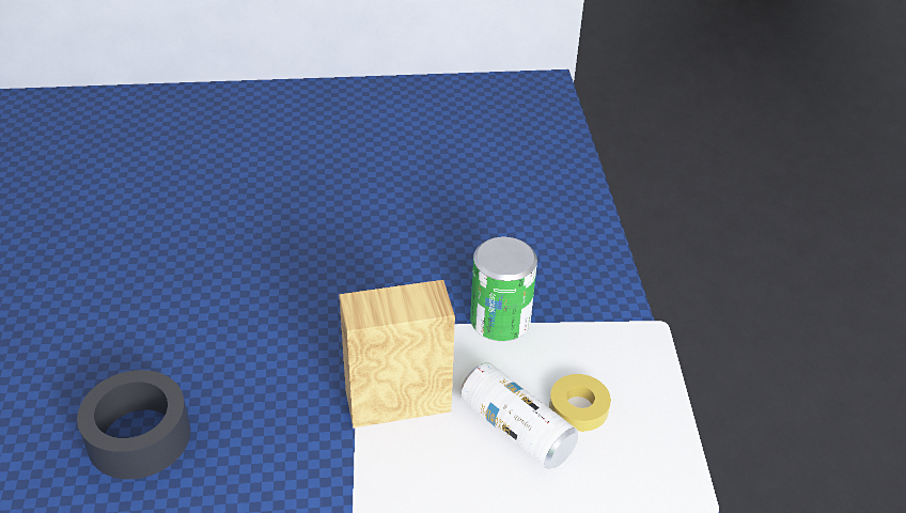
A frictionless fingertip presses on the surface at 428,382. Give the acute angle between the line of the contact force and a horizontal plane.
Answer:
0°
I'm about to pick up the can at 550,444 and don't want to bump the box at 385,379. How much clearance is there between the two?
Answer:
1.0 cm
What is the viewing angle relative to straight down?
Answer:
47°
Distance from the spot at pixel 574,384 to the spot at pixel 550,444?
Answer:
11.6 cm
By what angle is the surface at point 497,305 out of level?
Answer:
90°
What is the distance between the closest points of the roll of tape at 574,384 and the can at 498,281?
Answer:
8.7 cm
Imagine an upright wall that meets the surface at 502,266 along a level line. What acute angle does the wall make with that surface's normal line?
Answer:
0°
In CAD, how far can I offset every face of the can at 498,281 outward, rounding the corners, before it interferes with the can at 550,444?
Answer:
6.6 cm
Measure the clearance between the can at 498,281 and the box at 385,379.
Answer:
7.8 cm
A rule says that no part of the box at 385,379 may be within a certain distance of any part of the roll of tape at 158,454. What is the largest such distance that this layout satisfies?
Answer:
17.5 cm
